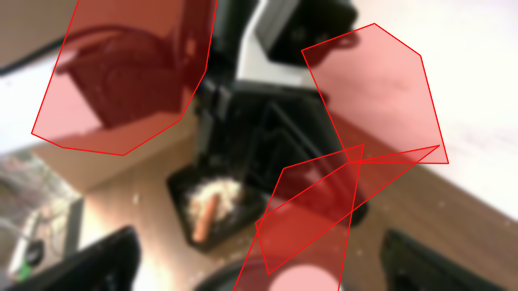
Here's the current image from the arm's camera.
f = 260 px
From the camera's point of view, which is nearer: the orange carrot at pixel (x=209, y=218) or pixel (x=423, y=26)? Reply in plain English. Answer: Looks like pixel (x=423, y=26).
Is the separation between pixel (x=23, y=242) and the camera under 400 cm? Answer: Yes.
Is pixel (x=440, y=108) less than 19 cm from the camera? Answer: No.
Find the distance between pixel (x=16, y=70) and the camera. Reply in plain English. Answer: Pixel (x=16, y=70) sits about 21.3 cm away.
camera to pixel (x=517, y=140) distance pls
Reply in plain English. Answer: Looks like 37.5 cm.
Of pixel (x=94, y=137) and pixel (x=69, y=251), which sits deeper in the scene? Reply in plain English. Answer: Pixel (x=69, y=251).
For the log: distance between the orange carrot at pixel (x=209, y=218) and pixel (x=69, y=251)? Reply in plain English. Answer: Roughly 180.0 cm in a straight line.
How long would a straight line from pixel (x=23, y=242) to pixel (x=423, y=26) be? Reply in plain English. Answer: I get 275.5 cm.
